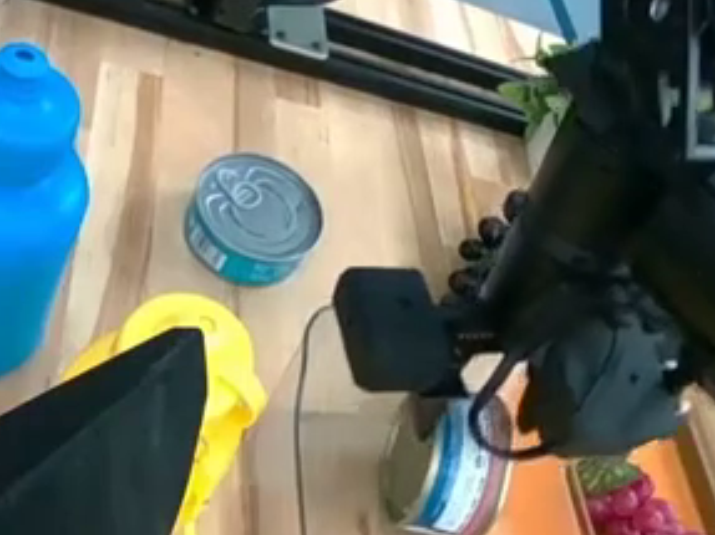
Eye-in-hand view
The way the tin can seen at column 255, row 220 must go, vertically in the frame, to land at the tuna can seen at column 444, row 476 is down.
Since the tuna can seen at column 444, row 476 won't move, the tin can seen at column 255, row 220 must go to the right in the image to meet it.
